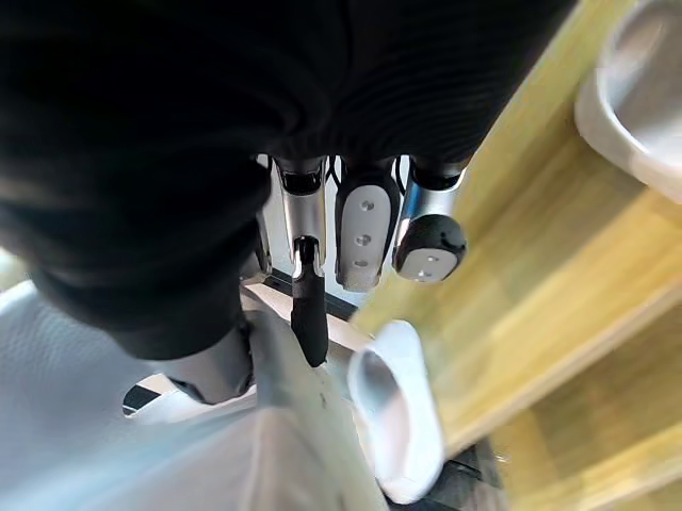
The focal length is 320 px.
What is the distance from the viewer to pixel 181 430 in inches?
4.30

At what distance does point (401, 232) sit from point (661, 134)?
0.200m

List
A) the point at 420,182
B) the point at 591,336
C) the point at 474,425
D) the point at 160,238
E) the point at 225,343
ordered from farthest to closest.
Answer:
the point at 474,425, the point at 591,336, the point at 420,182, the point at 225,343, the point at 160,238

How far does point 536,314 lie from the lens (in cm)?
24.2

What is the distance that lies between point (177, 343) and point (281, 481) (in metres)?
0.042

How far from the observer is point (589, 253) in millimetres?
219

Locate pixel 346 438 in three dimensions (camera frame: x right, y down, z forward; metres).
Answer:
(0.005, 0.060, 0.111)

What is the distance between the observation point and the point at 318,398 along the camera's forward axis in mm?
103

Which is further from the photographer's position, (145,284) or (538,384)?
(538,384)

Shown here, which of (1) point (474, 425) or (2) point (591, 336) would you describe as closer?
(2) point (591, 336)

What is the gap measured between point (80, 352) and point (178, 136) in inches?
4.04

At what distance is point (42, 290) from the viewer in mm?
54

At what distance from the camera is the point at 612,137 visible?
204 mm

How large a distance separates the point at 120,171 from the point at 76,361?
3.86 inches

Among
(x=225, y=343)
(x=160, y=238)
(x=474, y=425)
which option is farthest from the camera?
(x=474, y=425)

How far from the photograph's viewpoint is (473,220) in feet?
1.235

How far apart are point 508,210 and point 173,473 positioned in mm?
350

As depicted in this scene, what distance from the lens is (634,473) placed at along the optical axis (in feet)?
0.880

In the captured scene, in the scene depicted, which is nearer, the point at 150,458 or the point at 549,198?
the point at 150,458

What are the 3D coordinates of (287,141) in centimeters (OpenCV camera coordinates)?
(-0.9, -2.5, 6.3)

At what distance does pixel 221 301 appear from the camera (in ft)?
0.213

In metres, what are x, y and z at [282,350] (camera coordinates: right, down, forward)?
(-0.015, 0.025, 0.096)

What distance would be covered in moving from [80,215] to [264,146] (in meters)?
0.028
